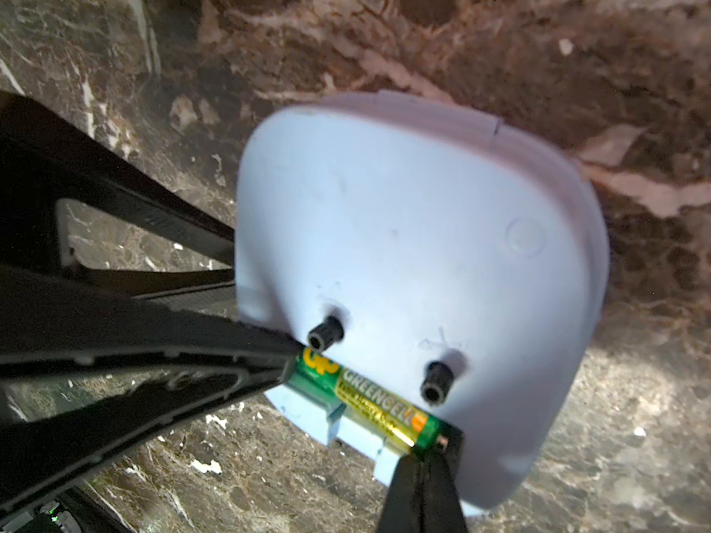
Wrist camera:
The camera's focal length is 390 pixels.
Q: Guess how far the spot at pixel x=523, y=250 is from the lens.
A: Approximately 6.4 cm.
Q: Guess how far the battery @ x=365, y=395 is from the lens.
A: Approximately 9.8 cm.
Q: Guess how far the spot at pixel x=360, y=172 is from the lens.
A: Approximately 7.4 cm.
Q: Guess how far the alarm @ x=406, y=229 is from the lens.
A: Approximately 7.4 cm.
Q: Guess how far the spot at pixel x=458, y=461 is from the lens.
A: Approximately 8.6 cm.
